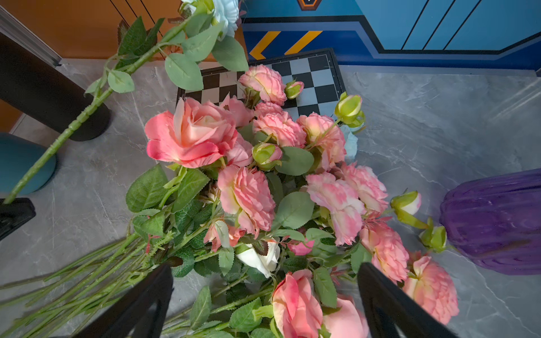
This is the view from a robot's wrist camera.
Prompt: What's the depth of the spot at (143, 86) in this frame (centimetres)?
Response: 45.6

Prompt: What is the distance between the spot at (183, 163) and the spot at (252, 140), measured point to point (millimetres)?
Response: 94

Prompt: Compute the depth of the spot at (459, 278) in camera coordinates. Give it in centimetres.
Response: 24.8

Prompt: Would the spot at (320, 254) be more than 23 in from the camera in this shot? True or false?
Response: False.

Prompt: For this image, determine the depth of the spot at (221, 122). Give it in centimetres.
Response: 16.6

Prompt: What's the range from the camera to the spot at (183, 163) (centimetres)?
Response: 16.0

